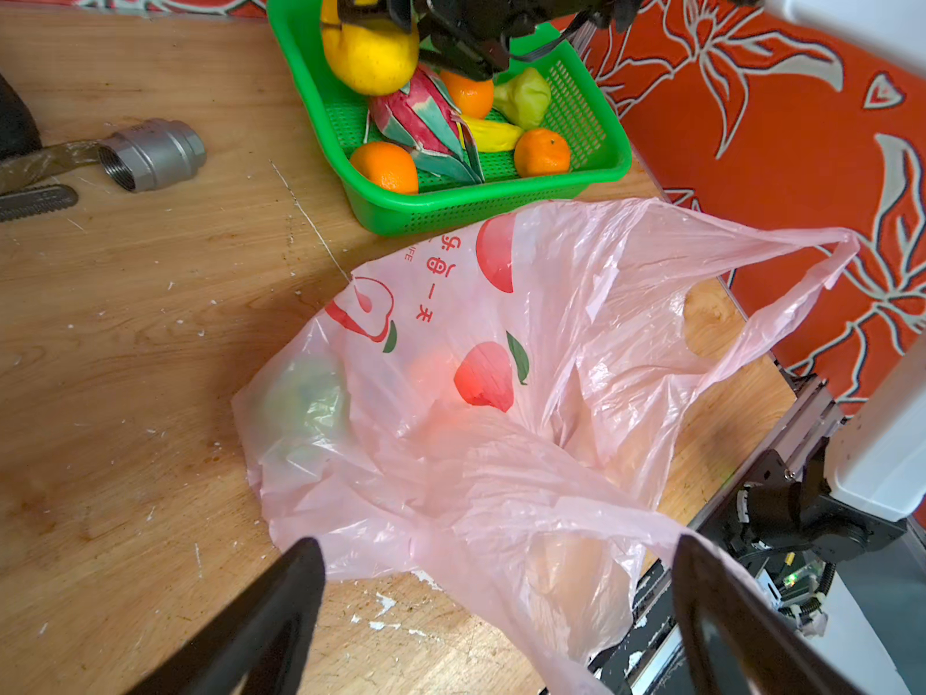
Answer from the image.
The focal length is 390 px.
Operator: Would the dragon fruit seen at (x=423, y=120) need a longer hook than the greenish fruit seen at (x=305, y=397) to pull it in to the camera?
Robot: yes
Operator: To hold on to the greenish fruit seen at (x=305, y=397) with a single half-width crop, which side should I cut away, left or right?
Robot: right
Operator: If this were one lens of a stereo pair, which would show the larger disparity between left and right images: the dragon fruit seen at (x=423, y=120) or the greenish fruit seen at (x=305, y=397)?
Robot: the greenish fruit
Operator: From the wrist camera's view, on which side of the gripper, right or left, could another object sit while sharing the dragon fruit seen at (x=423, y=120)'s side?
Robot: left
